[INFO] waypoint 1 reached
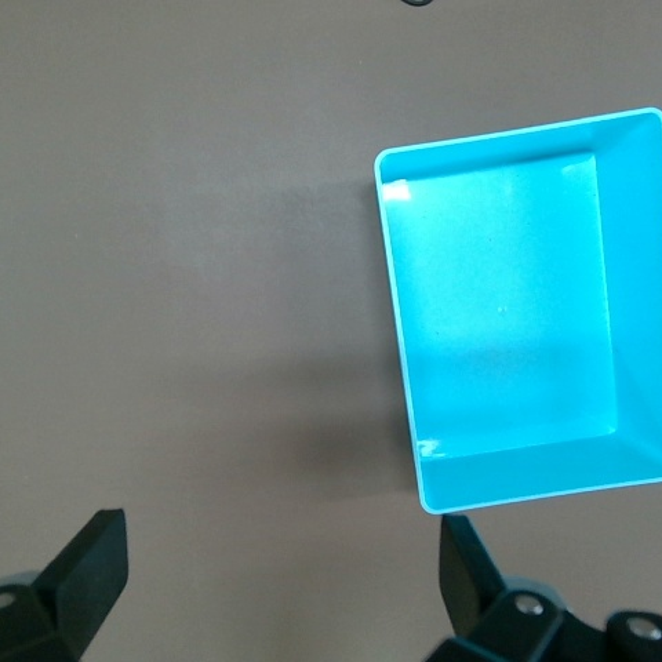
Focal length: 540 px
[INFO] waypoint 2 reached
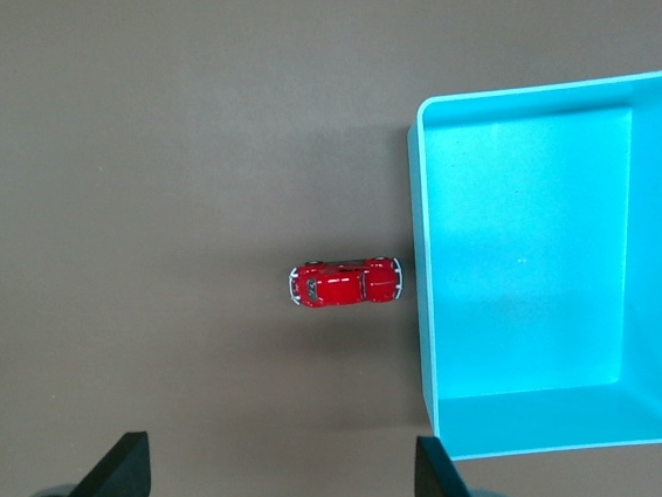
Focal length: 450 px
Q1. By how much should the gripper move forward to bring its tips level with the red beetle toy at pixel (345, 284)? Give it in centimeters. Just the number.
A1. 28.1

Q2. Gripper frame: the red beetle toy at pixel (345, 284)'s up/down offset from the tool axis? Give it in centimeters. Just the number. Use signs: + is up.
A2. 2.5

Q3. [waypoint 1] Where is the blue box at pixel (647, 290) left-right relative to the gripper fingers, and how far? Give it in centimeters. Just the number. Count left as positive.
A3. -30.8

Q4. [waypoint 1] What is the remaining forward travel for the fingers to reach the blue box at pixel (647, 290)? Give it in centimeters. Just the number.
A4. 32.2

